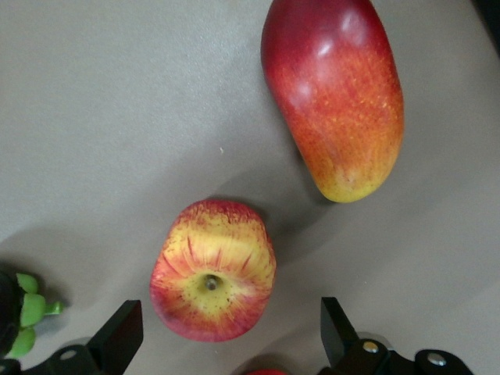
What's the depth to the apple at [212, 269]?
[a] 15 millimetres
[b] 69 millimetres
[c] 145 millimetres
[d] 33 millimetres
c
I'm about to grab the apple at [212, 269]. How wide is it?
[a] 58 millimetres
[b] 102 millimetres
a
